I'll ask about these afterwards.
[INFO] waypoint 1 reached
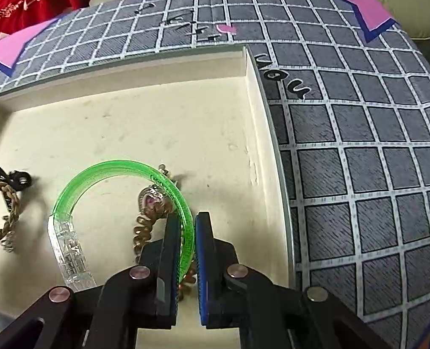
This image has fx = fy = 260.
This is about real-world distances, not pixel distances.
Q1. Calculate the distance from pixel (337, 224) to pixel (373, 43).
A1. around 23.3 centimeters

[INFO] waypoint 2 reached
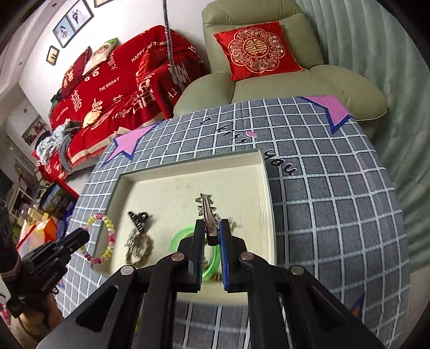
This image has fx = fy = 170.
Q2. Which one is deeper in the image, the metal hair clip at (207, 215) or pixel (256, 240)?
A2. pixel (256, 240)

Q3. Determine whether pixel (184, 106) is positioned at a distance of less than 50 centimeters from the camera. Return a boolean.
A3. false

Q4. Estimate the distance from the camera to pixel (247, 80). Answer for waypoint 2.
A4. around 71.8 centimeters

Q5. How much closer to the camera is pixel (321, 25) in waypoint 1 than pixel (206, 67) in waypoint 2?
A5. 96.3 centimeters

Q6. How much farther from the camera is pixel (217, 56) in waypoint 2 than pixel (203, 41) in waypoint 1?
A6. 56.7 centimeters

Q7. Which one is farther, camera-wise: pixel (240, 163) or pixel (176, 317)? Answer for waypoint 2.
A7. pixel (240, 163)

